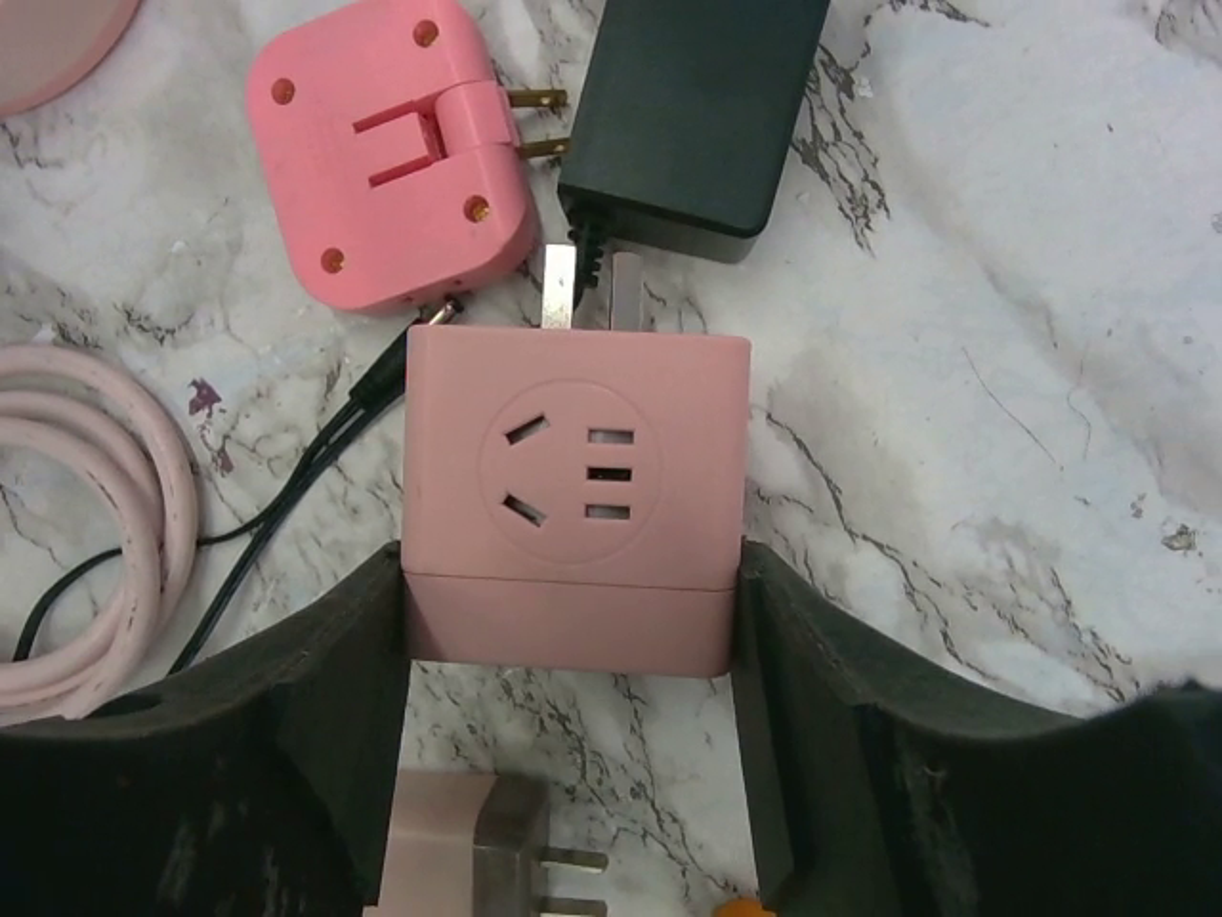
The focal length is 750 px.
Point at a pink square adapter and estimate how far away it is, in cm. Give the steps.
Pixel: (575, 459)
Opposite edges: (405, 450), (743, 467)
Size in pixels = √((743 − 405)² + (467 − 450)²) = 338 px
True size ≈ 5.8 cm
Depth = focal length × true size / size in pixels = 750 × 5.8 / 338 = 12.9 cm
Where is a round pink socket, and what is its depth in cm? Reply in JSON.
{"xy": [52, 39], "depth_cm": 18.6}
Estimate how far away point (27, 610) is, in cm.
19.8
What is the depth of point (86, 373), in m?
0.188
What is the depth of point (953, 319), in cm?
17.9
